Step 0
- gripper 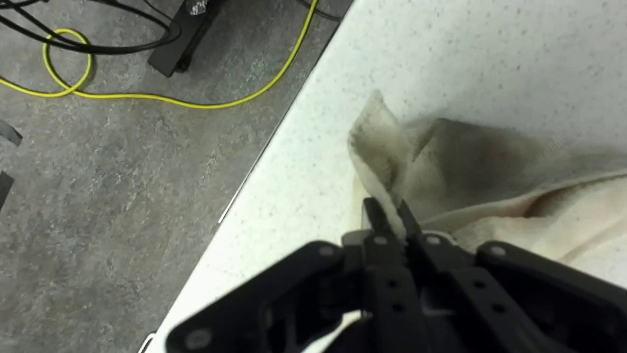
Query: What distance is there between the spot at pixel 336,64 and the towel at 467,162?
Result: 9.6 centimetres.
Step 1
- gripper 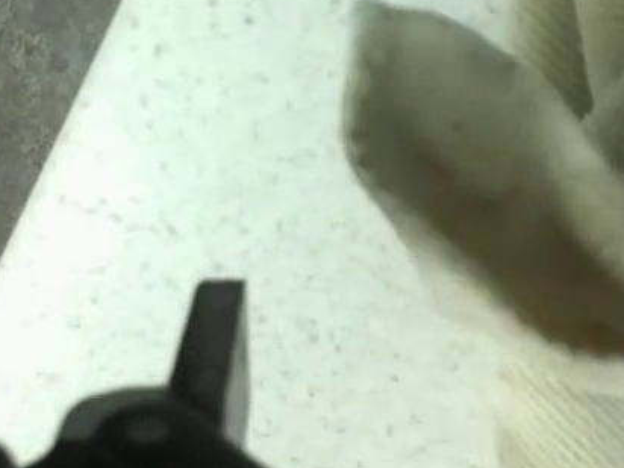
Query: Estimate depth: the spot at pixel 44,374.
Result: 26.6 centimetres.
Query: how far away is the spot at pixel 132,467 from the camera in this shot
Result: 11.2 centimetres.
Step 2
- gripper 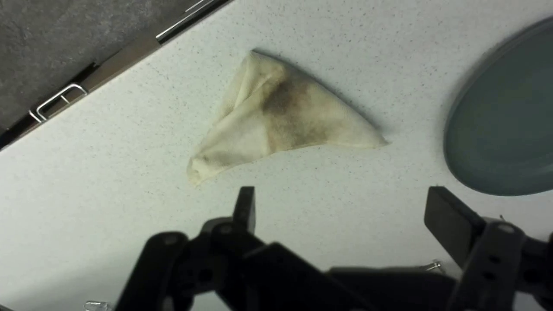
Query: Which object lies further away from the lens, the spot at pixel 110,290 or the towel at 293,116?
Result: The spot at pixel 110,290.
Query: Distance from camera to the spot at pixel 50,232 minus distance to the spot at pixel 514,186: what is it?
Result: 9.7 centimetres.
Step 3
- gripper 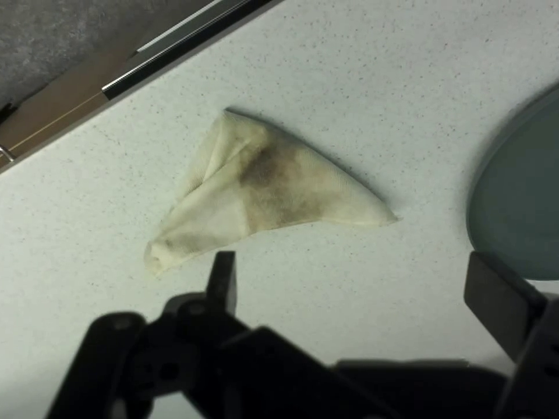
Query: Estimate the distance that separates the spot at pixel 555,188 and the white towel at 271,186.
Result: 29.7 centimetres.
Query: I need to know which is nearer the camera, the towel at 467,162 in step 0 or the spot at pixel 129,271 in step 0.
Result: The towel at 467,162 in step 0.
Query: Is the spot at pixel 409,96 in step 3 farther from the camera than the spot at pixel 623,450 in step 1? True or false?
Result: True.
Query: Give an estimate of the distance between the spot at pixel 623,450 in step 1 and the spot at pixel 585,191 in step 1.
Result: 5.7 centimetres.
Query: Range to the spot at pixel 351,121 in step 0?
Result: 23.6 centimetres.
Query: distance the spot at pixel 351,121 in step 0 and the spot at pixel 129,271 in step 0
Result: 129.4 centimetres.
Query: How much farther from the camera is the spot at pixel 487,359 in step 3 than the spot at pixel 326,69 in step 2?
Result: 28.6 centimetres.
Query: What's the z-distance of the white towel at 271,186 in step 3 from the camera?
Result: 42.6 centimetres.
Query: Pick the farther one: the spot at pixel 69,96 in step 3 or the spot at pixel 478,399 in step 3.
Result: The spot at pixel 69,96 in step 3.
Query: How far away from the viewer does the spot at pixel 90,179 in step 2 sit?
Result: 48.3 centimetres.
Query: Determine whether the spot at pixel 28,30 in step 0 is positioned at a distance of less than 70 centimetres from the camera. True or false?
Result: False.
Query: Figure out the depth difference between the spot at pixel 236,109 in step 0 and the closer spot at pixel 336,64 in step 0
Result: 90.3 centimetres.
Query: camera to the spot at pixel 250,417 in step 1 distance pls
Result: 25.6 centimetres.
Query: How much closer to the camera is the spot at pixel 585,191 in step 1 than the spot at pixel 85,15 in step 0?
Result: 93.3 centimetres.
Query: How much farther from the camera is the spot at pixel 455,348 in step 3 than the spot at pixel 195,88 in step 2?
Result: 24.9 centimetres.
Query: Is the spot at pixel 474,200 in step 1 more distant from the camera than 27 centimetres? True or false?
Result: False.
